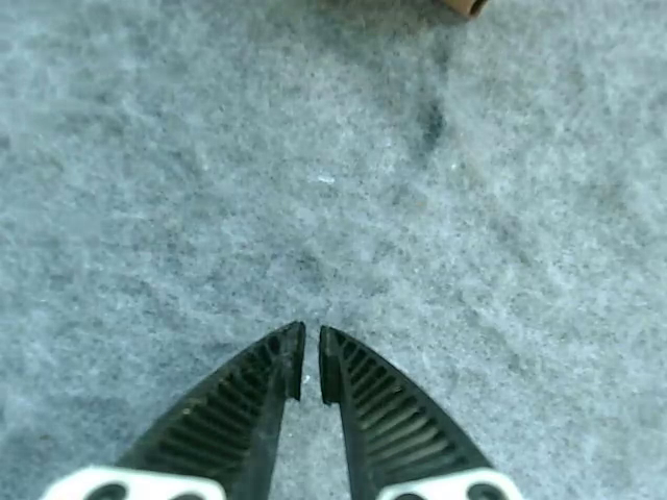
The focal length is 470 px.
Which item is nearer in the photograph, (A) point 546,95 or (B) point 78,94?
(B) point 78,94

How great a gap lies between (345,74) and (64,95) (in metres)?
0.08

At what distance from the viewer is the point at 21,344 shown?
0.12m

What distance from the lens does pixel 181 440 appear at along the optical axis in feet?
0.28

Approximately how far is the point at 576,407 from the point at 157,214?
0.440 ft

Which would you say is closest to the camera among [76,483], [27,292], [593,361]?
[76,483]

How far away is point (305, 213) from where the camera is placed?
0.14 metres

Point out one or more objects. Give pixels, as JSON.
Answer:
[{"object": "cardboard box", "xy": [464, 5]}]

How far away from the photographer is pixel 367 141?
0.14 meters

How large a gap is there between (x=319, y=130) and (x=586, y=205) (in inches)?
3.39

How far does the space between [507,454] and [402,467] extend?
0.239 feet

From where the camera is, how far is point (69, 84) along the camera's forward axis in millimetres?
129

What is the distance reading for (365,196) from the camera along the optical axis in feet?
0.45

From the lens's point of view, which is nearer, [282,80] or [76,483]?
[76,483]

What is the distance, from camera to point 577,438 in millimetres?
141

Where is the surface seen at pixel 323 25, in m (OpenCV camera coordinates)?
(-0.007, -0.068, 0.142)

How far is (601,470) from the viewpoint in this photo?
0.14 m

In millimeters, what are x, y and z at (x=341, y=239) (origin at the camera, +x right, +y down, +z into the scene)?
(-1, -3, 136)
